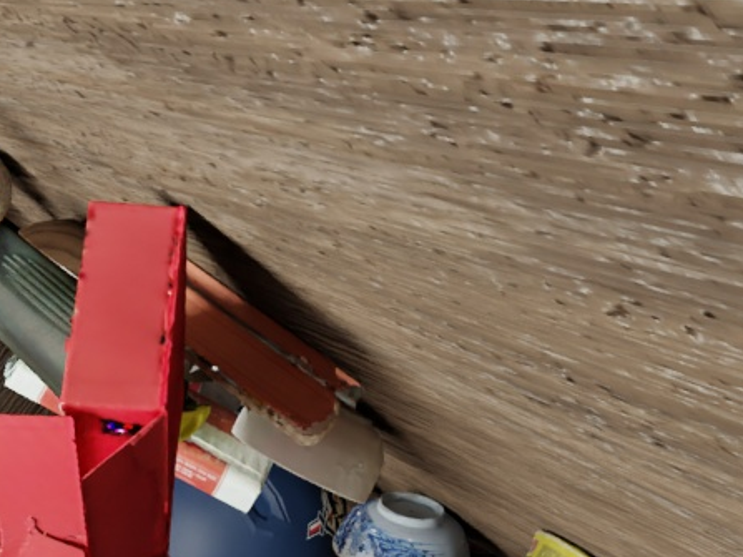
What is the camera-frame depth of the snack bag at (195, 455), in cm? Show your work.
Opposite edges: (11, 357), (262, 489)
Physical size parallel to the image plane ≈ 22.9 cm
Size in the image = √((262 - 11)² + (489 - 357)²) = 284 px
Focal length ≈ 1530 px
Depth = focal length · physical size / size in the image = 1530 · 22.9 / 284 = 123.4 cm
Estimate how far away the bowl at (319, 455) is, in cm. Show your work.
Opposite edges: (240, 411), (379, 477)
Physical size parallel to the image plane ≈ 10.5 cm
Size in the image = √((379 - 240)² + (477 - 411)²) = 154 px
Depth = focal length · physical size / size in the image = 1530 · 10.5 / 154 = 104.3 cm
